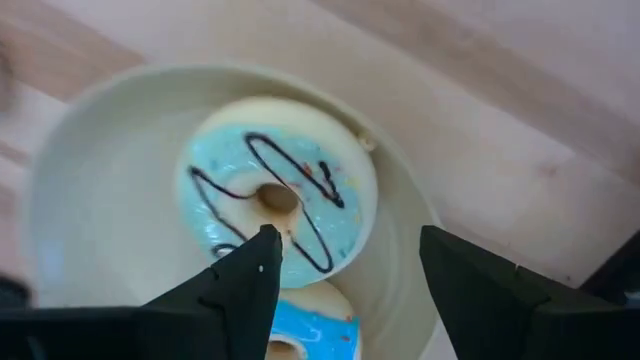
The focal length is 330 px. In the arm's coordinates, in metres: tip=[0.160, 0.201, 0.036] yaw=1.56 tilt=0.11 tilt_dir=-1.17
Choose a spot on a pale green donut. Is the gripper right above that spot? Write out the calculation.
Pale green donut: at (249, 171)
Going straight down, the gripper lands at: (352, 218)
Error right in the image ≈ -0.037 m
Error up in the image ≈ 0.018 m
Image right, in the arm's axes = (cos(yaw), sin(yaw)) = (cos(1.56), sin(1.56)) = (0.011, 1.000)
Image up, in the arm's axes = (-sin(yaw), cos(yaw)) = (-1.000, 0.011)
Move = error right × image right + error up × image up = -0.037 × (0.011, 1.000) + 0.018 × (-1.000, 0.011) = (-0.018, -0.037) m
New position = tip + move = (0.160, 0.201) + (-0.018, -0.037) = (0.142, 0.164) m
Length of the move = √((-0.018)² + (-0.037)²) = 0.041 m
Lined up (within 0.02 m)? 0.041 ≥ 0.02, so no
